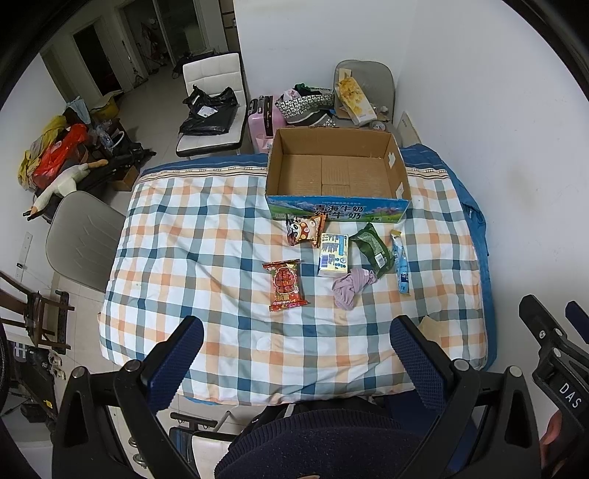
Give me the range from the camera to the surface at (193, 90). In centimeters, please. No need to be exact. 108
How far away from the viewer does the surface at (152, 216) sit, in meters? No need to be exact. 0.59
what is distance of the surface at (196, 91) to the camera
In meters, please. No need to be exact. 1.09
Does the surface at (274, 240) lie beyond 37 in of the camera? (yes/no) no
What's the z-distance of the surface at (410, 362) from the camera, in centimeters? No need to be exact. 9
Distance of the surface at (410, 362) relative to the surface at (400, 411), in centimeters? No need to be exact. 68
